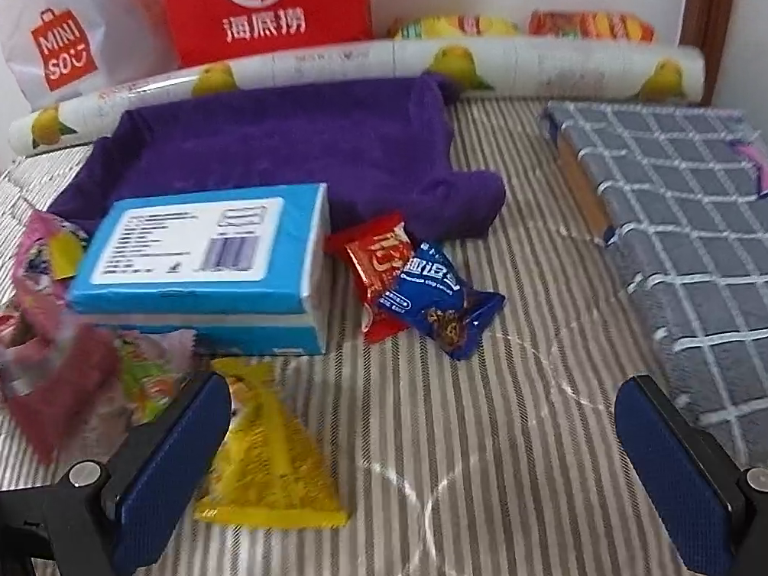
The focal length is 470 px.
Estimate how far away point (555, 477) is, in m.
0.201
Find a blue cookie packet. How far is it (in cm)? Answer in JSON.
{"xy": [427, 294], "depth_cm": 25.4}
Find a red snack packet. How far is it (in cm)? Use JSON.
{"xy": [376, 249], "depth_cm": 27.5}
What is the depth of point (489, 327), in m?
0.271
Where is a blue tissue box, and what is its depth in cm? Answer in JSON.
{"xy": [231, 263], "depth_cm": 22.9}
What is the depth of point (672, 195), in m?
0.307
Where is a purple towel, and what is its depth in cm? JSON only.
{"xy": [376, 138], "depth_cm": 41.9}
